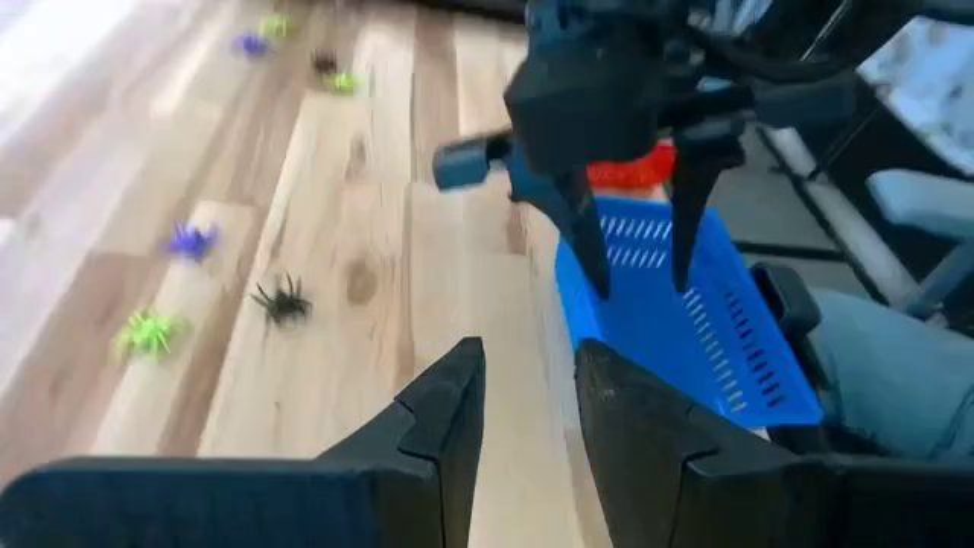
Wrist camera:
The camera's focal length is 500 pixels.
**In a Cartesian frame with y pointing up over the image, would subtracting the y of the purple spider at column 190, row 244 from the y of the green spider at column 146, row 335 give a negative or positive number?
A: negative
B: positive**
A: negative

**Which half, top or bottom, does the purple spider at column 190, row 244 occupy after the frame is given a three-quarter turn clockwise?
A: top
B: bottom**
B: bottom

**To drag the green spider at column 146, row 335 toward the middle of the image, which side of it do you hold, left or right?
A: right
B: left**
A: right

